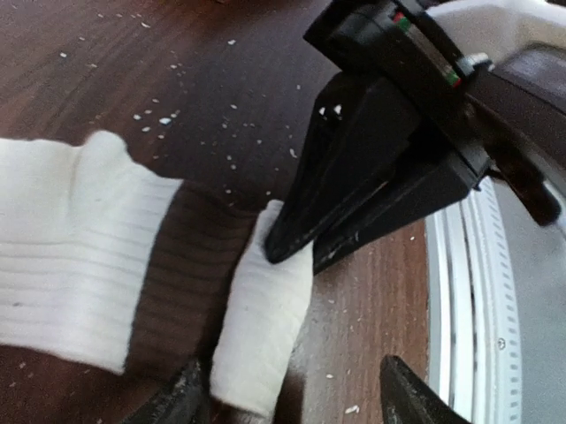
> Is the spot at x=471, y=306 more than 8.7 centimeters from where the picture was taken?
Yes
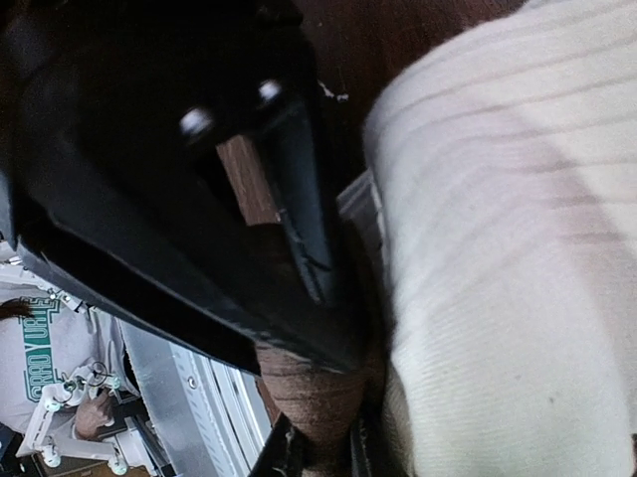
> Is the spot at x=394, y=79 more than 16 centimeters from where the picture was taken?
No
